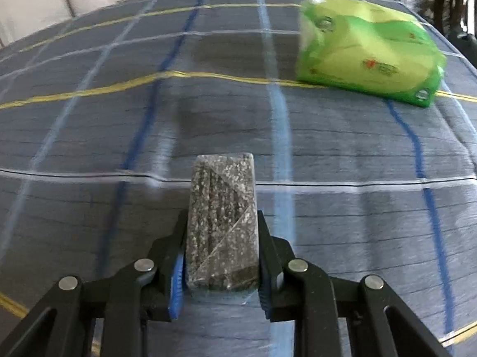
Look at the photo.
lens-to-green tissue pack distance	16 centimeters.
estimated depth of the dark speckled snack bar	9 centimeters.
